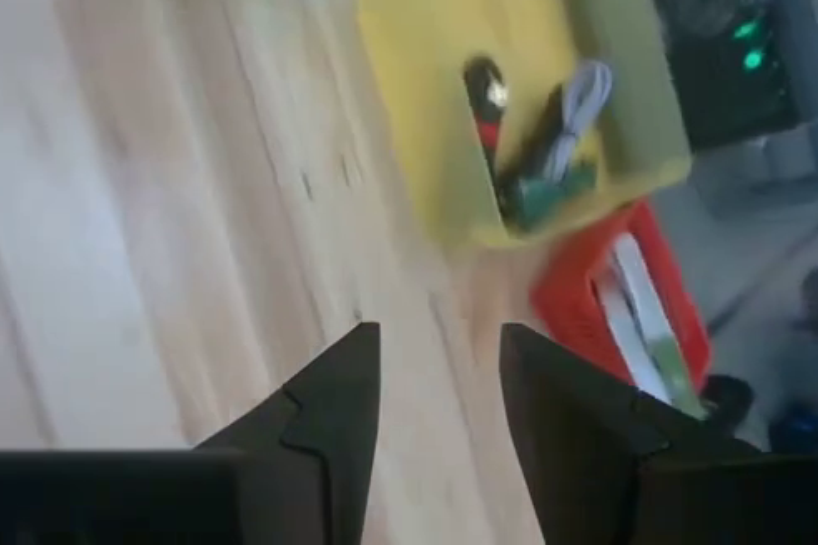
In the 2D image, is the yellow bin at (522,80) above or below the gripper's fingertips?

The yellow bin at (522,80) appears above the gripper's fingertips in the 2D image.

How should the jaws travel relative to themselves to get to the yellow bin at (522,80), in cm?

You'd move 8.9 centimeters to the right, 3.1 centimeters up and 34.1 centimeters forward.

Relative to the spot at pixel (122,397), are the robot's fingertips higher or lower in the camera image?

In the camera image, the robot's fingertips appear higher than the spot at pixel (122,397).

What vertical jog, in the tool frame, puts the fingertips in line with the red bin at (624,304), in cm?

The up/down offset of the red bin at (624,304) from the tool axis, in the gripper's own frame, is 9.7 centimeters down.

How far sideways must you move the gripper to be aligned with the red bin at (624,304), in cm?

13.5 centimeters to the right to line up with the red bin at (624,304).

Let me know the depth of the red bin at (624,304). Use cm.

Roughly 34.1 centimeters.

